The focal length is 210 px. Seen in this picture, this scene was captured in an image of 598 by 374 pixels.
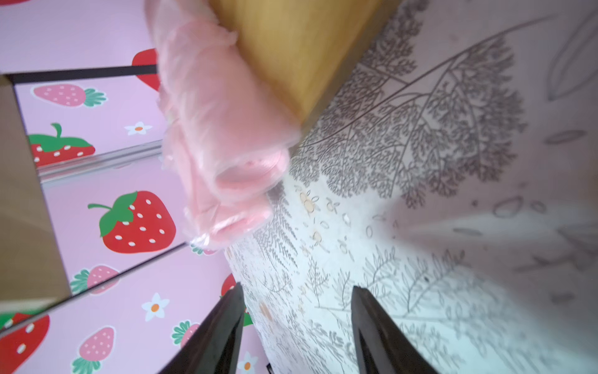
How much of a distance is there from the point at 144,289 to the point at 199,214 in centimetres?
60.8

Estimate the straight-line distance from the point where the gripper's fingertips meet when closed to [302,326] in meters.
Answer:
0.206

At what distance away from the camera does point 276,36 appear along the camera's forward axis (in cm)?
11.1

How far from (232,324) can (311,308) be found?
0.164 m

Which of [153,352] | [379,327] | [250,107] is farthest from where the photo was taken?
[153,352]

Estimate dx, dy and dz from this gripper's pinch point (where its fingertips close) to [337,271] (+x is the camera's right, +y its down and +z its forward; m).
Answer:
(0.032, 0.011, 0.062)

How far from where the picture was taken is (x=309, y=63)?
99 mm

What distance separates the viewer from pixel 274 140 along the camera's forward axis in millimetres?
108

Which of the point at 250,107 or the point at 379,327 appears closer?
the point at 379,327

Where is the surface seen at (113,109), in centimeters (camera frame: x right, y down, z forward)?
(-41.7, -15.7, 48.0)

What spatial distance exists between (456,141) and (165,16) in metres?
0.160

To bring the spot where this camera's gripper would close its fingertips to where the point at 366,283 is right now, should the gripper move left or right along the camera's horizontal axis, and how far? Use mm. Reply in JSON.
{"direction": "right", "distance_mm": 46}

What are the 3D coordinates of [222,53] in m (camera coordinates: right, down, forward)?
(-0.042, -0.070, 0.121)

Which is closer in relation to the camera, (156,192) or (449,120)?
(449,120)

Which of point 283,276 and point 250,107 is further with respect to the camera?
point 283,276

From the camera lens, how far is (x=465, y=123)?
0.223 feet

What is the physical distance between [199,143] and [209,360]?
0.280ft

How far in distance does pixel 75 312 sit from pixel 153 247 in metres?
0.199

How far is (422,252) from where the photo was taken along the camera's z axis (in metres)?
0.096

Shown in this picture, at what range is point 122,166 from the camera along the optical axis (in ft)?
2.060

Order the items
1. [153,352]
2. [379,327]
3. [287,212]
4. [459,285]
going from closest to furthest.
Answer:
[379,327] < [459,285] < [287,212] < [153,352]

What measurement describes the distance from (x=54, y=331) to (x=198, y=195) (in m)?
0.674

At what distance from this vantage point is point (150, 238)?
61.2 cm

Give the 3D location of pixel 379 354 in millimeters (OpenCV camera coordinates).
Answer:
(25, 48, 63)

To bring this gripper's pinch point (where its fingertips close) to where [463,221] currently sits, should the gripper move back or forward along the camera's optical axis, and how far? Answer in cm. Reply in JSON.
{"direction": "back", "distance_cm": 1.7}

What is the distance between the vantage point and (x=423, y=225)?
0.091 meters

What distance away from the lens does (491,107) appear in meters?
0.062
